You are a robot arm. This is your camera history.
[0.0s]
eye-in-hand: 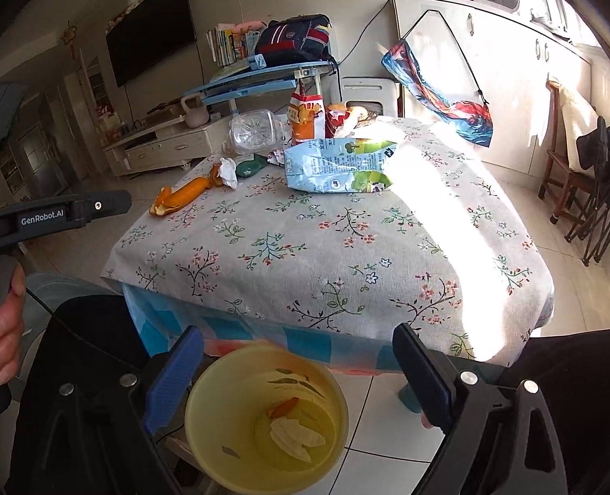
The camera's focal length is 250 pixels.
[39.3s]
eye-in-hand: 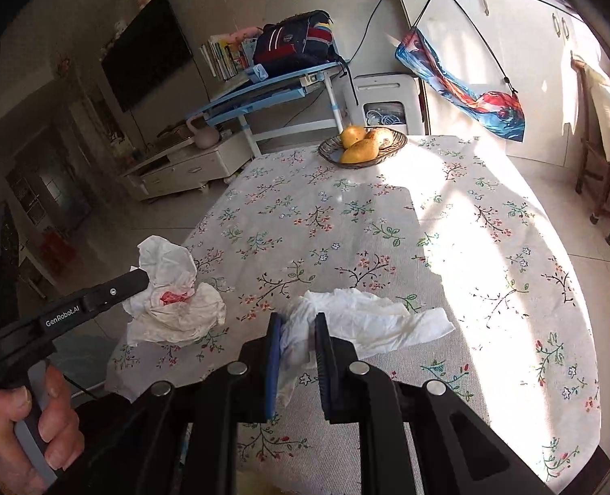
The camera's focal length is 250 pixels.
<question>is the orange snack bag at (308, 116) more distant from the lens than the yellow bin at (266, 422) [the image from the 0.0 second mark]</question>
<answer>No</answer>
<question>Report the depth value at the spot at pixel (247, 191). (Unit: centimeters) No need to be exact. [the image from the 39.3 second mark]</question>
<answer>41</answer>
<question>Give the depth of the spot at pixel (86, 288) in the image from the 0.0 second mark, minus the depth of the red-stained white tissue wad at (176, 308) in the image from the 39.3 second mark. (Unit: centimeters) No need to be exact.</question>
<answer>27</answer>
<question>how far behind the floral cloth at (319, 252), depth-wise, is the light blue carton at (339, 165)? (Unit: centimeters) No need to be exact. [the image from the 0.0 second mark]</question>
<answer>6</answer>
